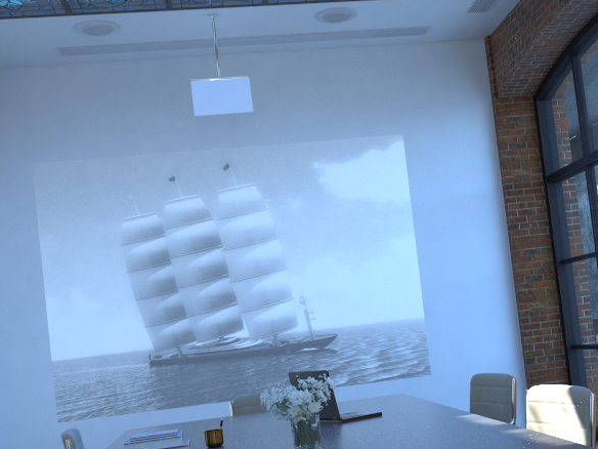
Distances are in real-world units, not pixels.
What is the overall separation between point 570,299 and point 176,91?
4.26 m

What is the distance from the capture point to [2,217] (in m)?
8.48

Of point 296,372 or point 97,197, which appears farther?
point 97,197

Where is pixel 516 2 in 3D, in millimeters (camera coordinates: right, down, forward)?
(1945, -1979, 8108)

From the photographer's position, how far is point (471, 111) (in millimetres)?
8980

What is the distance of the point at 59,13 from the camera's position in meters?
7.49

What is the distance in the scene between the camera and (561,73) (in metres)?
8.37

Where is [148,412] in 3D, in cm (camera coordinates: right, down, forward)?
(-137, 172, 836)

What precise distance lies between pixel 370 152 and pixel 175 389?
290 cm

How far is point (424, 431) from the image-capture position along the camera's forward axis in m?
3.84

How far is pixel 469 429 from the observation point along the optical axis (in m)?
3.71

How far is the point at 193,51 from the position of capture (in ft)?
28.4

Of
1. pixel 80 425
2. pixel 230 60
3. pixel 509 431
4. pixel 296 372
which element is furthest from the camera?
pixel 230 60

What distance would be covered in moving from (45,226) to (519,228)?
4454 mm

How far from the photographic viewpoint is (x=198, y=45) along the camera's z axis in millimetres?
8473

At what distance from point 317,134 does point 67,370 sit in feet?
10.4

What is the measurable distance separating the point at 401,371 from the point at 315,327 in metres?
0.93

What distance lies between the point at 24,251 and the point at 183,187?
1536 millimetres

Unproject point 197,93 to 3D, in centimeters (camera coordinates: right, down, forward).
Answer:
(-81, -104, 747)

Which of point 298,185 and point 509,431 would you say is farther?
point 298,185

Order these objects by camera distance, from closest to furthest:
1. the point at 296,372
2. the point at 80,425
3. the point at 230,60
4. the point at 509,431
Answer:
the point at 509,431
the point at 296,372
the point at 80,425
the point at 230,60

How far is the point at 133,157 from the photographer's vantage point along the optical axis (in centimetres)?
865

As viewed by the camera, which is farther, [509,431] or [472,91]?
[472,91]
